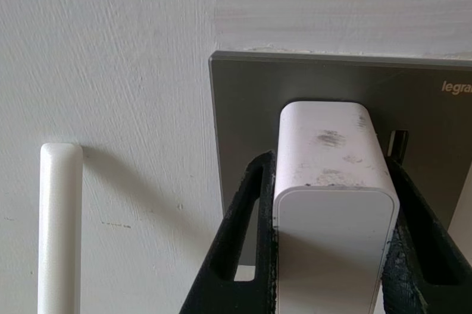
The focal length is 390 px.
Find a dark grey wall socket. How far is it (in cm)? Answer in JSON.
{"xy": [433, 118], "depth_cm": 12.3}
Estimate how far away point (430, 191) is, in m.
0.141
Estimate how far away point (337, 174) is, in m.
0.094
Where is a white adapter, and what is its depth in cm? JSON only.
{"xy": [334, 213], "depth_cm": 9.3}
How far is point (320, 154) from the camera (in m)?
0.101
